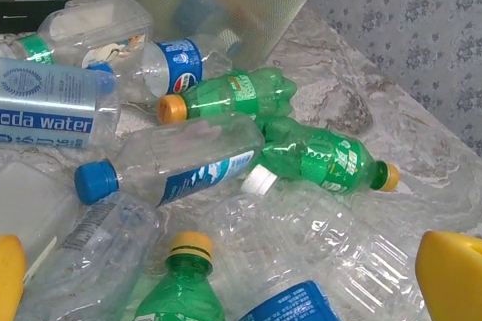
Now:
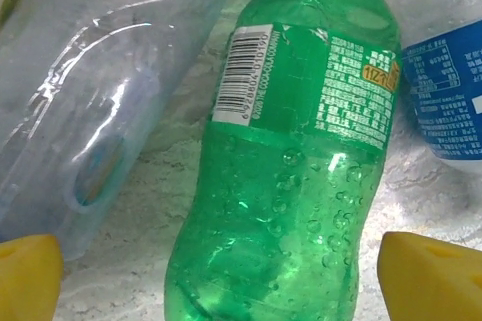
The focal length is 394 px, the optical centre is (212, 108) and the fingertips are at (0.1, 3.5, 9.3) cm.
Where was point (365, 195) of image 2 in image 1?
out of view
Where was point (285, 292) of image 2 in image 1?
out of view
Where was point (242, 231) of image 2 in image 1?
out of view
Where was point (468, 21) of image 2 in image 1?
[259, 302]
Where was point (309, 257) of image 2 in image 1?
out of view
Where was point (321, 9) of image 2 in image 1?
[180, 302]
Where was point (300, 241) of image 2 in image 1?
out of view
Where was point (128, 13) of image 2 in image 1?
[77, 313]
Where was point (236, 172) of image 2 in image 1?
out of view
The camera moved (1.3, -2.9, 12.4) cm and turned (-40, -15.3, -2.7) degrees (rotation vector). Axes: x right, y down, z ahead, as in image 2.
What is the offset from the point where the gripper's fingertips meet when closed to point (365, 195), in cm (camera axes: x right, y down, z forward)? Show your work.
Same point in image 1: out of view, so can't triangulate
Depth ≈ 11.3 cm
Right of the camera = (x - centre x) × depth / focal length = (365 - 212) × 11.3 / 394 = 4.4 cm
Down from the camera = (y - centre y) × depth / focal length = (195 - 108) × 11.3 / 394 = 2.5 cm
From the fingertips = (right, down, depth) - fingertips = (4.4, 2.5, 11.3) - (0.1, 3.5, 9.3) = (4.3, -1.0, 2.0) cm
Between the fingers? no
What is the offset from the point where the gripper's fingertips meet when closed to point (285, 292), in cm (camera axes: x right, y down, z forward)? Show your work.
Same point in image 1: out of view, so can't triangulate
Depth ≈ 10.4 cm
Right of the camera = (x - centre x) × depth / focal length = (285 - 212) × 10.4 / 394 = 1.9 cm
Down from the camera = (y - centre y) × depth / focal length = (292 - 108) × 10.4 / 394 = 4.9 cm
From the fingertips = (right, down, depth) - fingertips = (1.9, 4.9, 10.4) - (0.1, 3.5, 9.3) = (1.8, 1.4, 1.1) cm
Between the fingers? maybe
